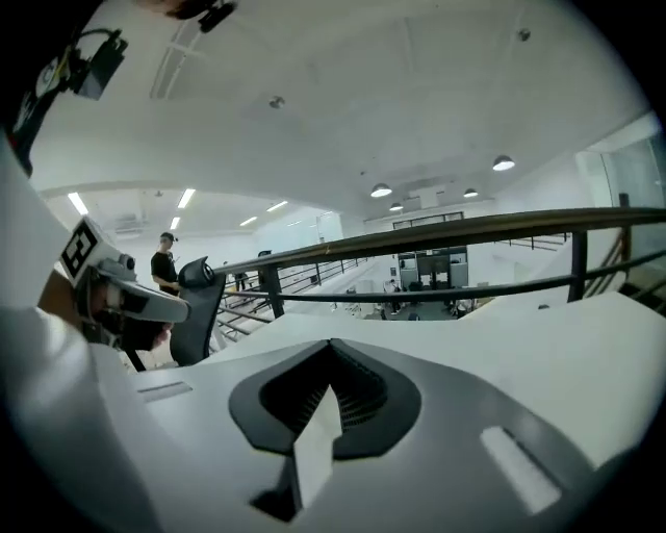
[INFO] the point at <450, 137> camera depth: 2.85 metres.
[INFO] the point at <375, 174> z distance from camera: 4.42 metres.
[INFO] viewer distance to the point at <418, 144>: 3.21 metres.
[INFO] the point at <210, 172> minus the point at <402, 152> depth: -1.72 metres.
